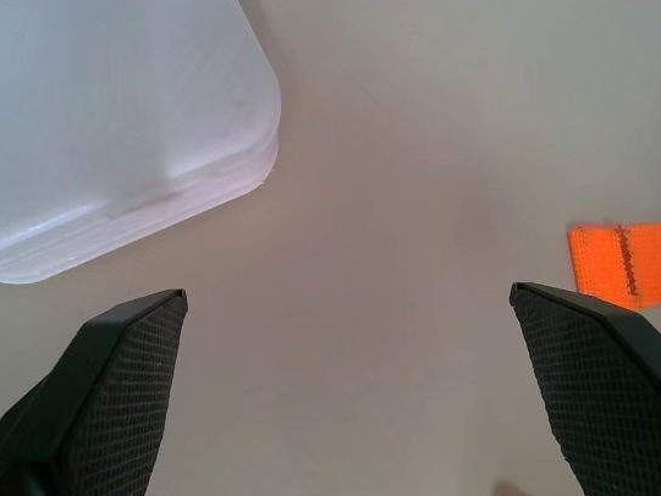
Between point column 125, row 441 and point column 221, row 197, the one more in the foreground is point column 125, row 441.
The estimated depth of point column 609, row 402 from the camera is 70 mm.
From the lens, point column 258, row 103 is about 129 mm away.
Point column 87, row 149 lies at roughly 118 mm from the camera.
